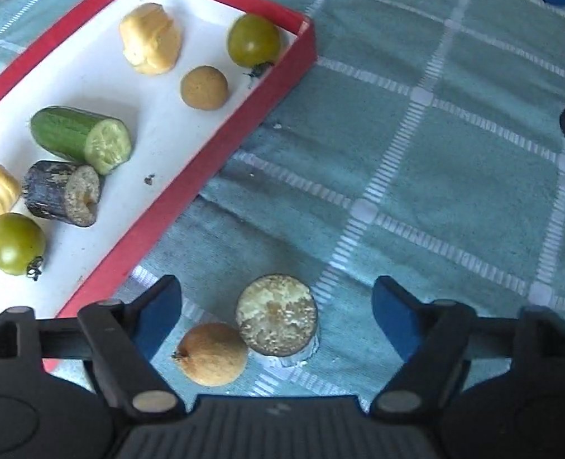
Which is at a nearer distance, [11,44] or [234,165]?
[234,165]

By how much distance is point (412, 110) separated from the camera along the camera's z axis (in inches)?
9.40

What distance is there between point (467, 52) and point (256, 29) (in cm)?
15.0

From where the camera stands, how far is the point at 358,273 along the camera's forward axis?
20.1cm

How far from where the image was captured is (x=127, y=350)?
0.269 feet

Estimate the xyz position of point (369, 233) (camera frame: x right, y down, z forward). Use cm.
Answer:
(4.4, 0.2, 20.8)

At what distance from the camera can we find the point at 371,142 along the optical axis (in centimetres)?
23.2

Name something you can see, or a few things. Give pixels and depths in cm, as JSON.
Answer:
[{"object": "red tray", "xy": [201, 161], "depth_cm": 20.4}, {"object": "dark cut cucumber stub", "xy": [277, 320], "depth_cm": 16.7}, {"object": "small brown round fruit", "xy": [213, 355], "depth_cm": 16.7}]

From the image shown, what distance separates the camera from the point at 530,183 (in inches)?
8.32

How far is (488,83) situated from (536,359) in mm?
231

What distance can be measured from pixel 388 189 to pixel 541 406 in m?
0.173

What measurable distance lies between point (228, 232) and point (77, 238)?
8.9 cm

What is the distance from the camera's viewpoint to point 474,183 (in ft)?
0.705

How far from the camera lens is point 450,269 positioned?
19.6 cm

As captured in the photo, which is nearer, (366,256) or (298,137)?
(366,256)

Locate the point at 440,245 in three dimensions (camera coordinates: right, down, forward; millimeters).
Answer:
(80, 9, 203)

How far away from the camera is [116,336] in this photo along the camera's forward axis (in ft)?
0.287
